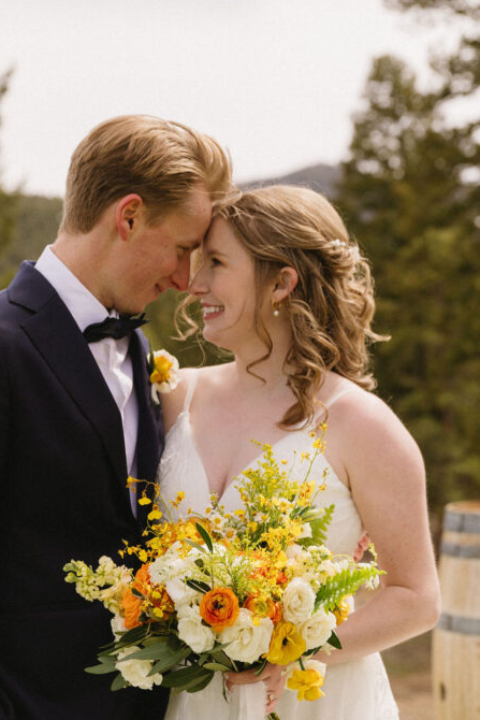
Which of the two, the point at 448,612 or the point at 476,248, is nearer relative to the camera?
the point at 448,612

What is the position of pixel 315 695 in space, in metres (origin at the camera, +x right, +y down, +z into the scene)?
(0.17, 0.76, 2.45)

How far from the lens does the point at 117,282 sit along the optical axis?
2.98 metres

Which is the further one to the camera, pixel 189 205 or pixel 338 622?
pixel 189 205

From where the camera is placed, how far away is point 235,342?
326 centimetres

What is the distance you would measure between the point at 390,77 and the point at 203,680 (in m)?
22.6

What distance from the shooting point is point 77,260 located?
2972 mm

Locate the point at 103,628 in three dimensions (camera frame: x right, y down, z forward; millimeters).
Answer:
(-348, 683, 2740)

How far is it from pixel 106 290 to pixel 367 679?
1.30 meters

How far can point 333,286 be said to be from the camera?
3251 mm

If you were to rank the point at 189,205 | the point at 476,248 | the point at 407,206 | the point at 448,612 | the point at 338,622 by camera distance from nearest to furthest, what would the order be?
the point at 338,622 < the point at 189,205 < the point at 448,612 < the point at 476,248 < the point at 407,206

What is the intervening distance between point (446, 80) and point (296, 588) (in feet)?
43.5

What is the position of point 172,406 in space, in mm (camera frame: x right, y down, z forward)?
(-212, 146, 3377)

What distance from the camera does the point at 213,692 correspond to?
2.85 m

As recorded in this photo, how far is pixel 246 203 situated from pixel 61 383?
842 millimetres

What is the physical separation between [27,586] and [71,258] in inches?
35.4

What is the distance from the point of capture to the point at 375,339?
3360 mm

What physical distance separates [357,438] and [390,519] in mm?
231

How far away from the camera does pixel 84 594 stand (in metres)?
2.44

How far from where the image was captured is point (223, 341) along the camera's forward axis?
10.6 feet

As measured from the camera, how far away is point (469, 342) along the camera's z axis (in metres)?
14.0

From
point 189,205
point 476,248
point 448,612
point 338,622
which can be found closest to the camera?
point 338,622

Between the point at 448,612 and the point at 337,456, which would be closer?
the point at 337,456
